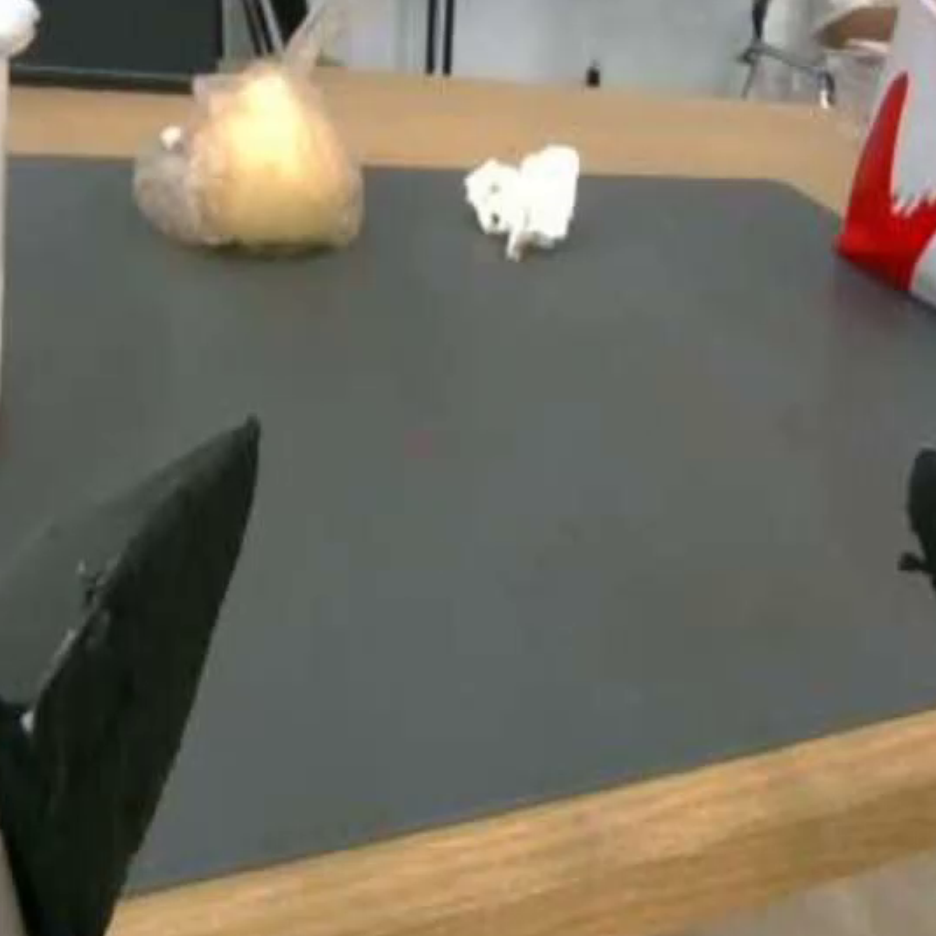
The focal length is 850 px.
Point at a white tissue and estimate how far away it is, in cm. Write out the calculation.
Pixel: (525, 203)
Edge pixels: (477, 216), (575, 191)
Size in the image = sqrt((575 - 477)^2 + (216 - 191)^2) = 101 px
Physical size ≈ 5.4 cm
Distance from the camera = focal length * physical size / size in the image = 850 * 5.4 / 101 = 45.4 cm
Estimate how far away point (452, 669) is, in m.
0.210
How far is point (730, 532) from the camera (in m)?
0.269
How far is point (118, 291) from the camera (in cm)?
35.2
